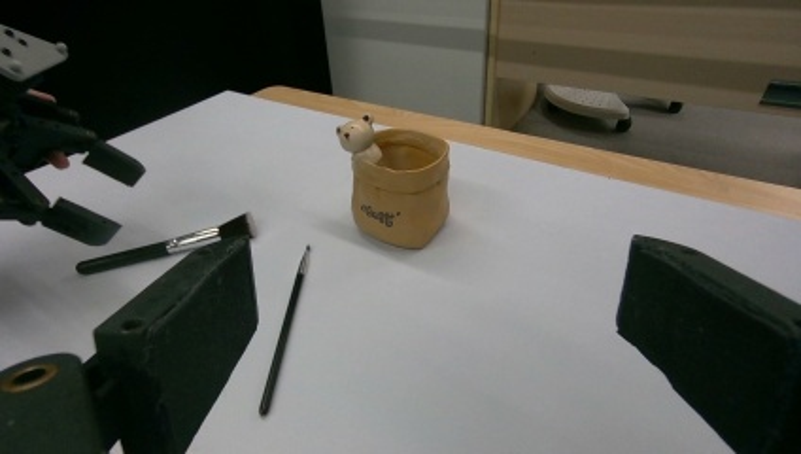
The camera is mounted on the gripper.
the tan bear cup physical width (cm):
7.4
